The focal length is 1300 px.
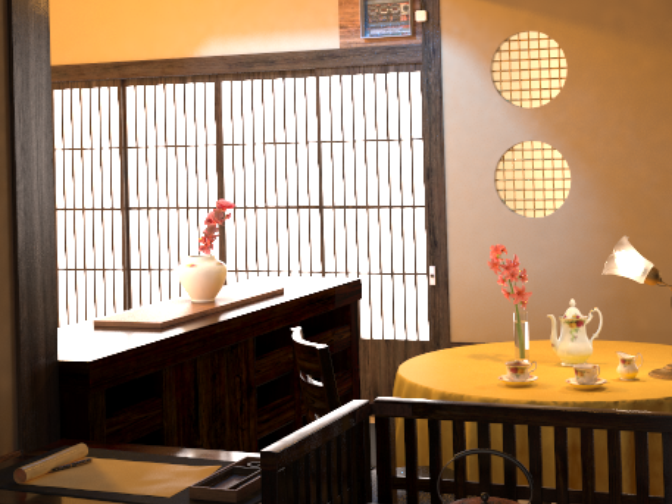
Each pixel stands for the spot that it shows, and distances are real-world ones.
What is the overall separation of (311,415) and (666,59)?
134 inches

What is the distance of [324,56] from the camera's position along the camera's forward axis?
747cm

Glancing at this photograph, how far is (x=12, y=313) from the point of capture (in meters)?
3.63

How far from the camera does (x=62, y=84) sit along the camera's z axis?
818cm

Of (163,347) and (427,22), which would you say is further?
(427,22)

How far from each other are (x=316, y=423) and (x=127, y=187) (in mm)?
5285

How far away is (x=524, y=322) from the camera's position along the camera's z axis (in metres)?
5.16

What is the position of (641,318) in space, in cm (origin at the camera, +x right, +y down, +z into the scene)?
(160, 34, 694)

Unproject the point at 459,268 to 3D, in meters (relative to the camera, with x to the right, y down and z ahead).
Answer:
(0.68, 0.08, 7.29)

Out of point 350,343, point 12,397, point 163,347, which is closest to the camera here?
point 12,397

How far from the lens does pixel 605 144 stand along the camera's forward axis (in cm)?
693

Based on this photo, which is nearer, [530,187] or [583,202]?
[583,202]

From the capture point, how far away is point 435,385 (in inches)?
187

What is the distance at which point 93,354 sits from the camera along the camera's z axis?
12.8 ft

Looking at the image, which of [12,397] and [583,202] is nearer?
[12,397]

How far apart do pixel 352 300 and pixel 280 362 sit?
2.41ft

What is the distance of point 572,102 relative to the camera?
6.96 meters

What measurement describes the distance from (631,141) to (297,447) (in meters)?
4.43

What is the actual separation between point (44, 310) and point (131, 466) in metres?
0.63

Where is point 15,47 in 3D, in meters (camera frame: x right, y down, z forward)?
(-0.89, -0.57, 3.58)

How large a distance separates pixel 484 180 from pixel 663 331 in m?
1.23

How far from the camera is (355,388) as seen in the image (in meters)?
5.77

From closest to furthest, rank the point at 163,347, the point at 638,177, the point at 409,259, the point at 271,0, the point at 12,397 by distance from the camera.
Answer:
the point at 12,397 < the point at 163,347 < the point at 638,177 < the point at 271,0 < the point at 409,259
